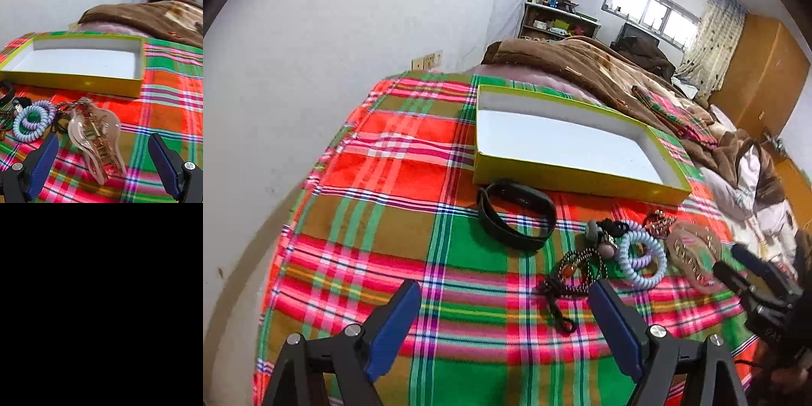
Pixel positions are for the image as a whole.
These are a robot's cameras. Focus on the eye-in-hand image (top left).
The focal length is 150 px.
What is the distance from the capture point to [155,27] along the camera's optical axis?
18.97 inches

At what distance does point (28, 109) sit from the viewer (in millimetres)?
190

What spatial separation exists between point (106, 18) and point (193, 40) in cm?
33.6

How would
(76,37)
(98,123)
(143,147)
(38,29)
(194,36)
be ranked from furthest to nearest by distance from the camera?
(38,29) → (194,36) → (76,37) → (143,147) → (98,123)

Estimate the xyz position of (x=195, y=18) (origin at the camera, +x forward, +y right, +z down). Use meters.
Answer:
(0.659, 0.557, -0.485)

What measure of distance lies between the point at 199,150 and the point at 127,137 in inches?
3.58

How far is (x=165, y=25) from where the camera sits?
0.51 meters

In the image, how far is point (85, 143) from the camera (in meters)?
0.13

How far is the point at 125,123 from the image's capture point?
0.605ft

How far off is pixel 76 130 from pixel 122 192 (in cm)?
7.6

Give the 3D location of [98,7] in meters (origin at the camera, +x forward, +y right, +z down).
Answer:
(0.558, -0.014, -0.401)

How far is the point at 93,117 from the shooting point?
0.475ft

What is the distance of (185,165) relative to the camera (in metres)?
0.07

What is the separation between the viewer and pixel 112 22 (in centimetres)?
49.3

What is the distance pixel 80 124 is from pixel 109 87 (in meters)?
0.09

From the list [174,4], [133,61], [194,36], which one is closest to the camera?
[133,61]

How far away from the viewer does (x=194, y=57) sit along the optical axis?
0.973ft

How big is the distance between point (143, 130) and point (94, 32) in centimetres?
33.4

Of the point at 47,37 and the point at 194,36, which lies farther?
the point at 194,36

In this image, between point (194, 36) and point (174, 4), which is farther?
point (174, 4)

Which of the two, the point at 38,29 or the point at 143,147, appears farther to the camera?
the point at 38,29

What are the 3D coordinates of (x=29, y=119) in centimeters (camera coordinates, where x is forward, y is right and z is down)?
(19.6, -10.1, 2.6)

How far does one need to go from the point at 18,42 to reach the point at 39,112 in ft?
1.24
